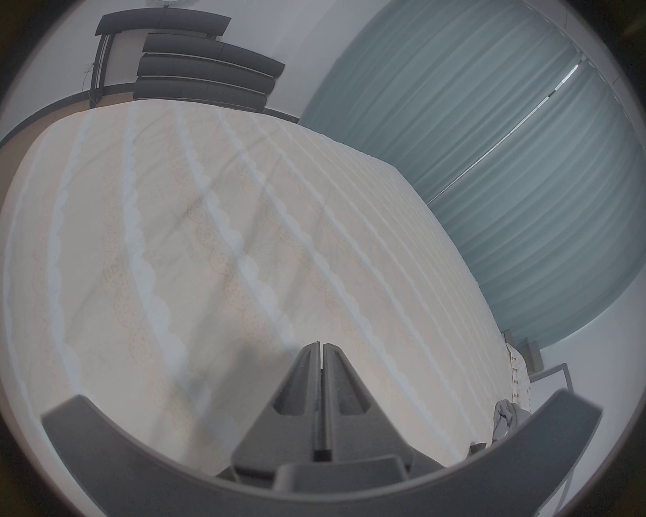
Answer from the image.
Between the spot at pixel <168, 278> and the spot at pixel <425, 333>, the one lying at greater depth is the spot at pixel <425, 333>.
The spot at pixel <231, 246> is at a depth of 14.2 centimeters.
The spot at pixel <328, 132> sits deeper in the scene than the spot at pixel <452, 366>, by 132.1 centimeters.
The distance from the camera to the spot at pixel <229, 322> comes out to 11.1 centimeters.
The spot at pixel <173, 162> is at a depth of 14.4 centimeters.
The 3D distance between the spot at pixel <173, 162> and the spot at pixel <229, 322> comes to 18.8 centimeters.
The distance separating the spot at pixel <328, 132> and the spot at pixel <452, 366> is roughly 201.2 centimeters.
